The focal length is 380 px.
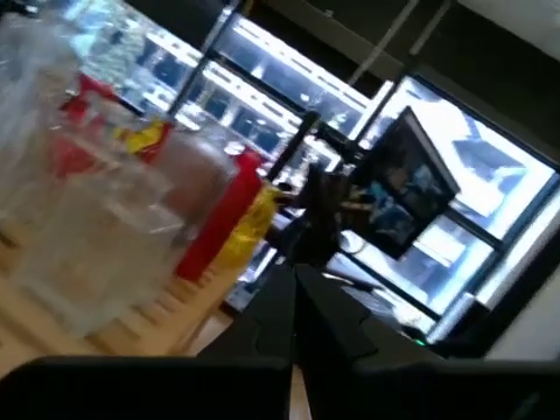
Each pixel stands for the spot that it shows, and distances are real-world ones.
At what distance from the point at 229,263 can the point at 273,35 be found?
10.817 ft

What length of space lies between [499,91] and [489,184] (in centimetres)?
78.2

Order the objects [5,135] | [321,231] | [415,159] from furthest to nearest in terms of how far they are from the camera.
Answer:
[415,159], [321,231], [5,135]

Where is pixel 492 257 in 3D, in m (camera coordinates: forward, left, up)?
(3.343, -1.822, -0.407)

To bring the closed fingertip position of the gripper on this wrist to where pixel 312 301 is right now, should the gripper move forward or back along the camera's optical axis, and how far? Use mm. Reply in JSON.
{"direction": "back", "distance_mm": 28}

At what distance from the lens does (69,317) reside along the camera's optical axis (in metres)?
0.20

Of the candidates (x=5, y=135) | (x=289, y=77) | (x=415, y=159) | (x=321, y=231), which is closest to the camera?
(x=5, y=135)

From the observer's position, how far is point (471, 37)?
3274 mm

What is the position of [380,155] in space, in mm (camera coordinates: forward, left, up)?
(1241, -322, 174)

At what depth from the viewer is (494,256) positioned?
334.5cm

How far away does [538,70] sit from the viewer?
326.9cm

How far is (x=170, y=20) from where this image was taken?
316.1 cm

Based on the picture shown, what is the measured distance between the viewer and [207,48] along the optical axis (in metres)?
3.18

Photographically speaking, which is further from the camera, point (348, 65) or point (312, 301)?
point (348, 65)

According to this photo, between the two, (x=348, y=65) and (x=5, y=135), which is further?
(x=348, y=65)

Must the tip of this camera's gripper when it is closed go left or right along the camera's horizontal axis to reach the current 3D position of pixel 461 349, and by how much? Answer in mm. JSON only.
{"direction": "right", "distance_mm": 332}

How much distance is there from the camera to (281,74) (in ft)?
10.70

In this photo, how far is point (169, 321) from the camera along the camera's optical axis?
0.26 meters

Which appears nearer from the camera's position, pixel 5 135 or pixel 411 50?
pixel 5 135

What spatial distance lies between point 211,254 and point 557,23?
3.63 meters

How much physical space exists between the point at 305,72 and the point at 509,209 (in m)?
2.11

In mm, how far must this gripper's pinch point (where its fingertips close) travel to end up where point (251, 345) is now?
50

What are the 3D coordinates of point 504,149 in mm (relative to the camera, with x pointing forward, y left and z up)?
(3329, -1906, 511)

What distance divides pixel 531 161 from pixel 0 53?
386.7 cm

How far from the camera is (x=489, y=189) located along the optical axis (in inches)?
131.93

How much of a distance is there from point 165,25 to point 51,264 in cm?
345.4

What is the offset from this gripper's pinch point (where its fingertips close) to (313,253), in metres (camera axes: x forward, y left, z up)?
(0.598, -0.058, -0.061)
